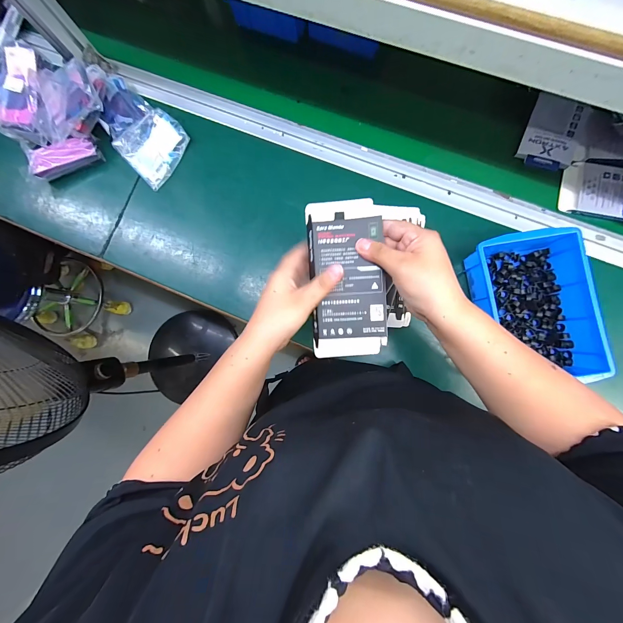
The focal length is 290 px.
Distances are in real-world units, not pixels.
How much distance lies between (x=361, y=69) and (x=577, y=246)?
0.423 meters

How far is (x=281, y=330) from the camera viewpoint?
11.72 inches

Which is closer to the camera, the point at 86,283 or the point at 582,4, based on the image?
the point at 582,4

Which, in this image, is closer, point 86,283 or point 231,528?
point 231,528

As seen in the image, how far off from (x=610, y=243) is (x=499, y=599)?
1.757 ft

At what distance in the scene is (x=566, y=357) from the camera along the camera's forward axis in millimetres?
416

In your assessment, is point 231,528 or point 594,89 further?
point 594,89

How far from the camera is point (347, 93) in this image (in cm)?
48.1

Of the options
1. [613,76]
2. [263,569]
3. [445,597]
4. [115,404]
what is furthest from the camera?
[115,404]

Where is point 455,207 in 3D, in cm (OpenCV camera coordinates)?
(22.9, -16.6, 46.1)

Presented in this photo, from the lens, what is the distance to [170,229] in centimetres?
48.2

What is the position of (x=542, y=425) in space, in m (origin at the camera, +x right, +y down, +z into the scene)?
(0.197, 0.097, 0.246)

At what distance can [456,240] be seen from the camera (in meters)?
0.469

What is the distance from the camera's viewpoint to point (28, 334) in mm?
402

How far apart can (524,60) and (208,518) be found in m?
0.451

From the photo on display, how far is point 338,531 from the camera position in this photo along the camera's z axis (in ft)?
0.481

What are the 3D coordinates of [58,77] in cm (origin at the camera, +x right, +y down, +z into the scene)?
(-38.2, -35.3, 43.7)

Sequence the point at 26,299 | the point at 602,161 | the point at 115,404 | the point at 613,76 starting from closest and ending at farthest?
the point at 613,76 < the point at 602,161 < the point at 26,299 < the point at 115,404

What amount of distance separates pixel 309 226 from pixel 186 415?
0.773 ft

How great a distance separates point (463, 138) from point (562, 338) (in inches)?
13.34

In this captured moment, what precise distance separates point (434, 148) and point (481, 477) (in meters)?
0.485

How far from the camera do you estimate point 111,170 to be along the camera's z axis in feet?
1.639

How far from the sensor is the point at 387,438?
0.192 meters
